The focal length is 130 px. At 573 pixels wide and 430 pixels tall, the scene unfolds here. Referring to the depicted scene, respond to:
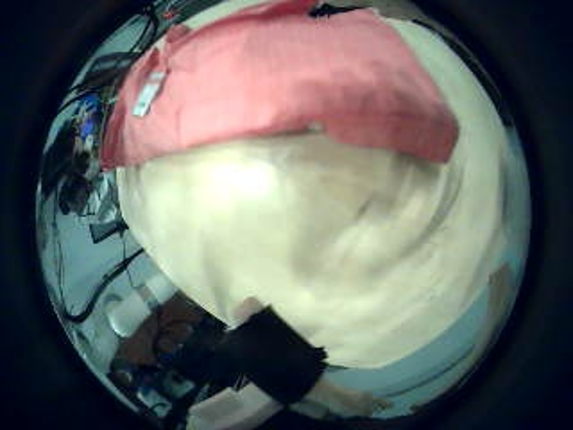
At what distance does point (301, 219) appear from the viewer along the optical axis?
5.08 inches

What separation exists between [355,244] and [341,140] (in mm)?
96

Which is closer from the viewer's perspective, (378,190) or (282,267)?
(378,190)

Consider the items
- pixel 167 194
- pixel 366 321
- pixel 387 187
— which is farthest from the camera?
pixel 167 194

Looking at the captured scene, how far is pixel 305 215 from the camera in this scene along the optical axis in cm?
12.7

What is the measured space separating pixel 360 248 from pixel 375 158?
3.31 inches

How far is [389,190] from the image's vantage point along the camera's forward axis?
0.318 feet

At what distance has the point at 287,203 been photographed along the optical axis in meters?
0.13

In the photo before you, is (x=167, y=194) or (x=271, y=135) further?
(x=167, y=194)

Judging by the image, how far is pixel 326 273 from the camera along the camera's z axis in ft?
0.45

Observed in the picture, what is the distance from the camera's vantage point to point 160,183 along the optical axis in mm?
187

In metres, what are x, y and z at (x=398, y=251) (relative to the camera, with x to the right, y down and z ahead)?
(0.119, 0.041, 0.107)

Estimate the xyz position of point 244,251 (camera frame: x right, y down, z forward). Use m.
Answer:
(-0.048, 0.051, 0.165)

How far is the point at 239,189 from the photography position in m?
0.14

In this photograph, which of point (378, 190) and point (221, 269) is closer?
point (378, 190)

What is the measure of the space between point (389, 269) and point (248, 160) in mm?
190

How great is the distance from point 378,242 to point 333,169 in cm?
8.3

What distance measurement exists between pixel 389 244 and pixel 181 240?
12.16 inches

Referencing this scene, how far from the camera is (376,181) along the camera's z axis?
0.323 ft

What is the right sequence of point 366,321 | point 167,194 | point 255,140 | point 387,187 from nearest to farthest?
point 387,187 < point 255,140 < point 366,321 < point 167,194

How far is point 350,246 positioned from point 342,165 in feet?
0.25

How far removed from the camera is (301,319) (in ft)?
0.58

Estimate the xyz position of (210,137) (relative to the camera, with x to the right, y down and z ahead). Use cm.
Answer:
(-8.0, -8.3, 12.7)
